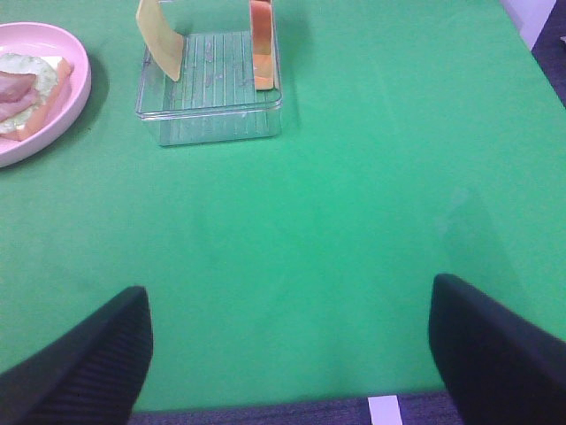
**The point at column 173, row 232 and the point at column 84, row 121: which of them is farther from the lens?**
point at column 84, row 121

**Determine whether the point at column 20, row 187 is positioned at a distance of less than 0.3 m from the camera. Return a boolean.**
false

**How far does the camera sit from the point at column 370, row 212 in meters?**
0.383

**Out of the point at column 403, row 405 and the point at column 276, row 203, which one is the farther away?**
point at column 276, row 203

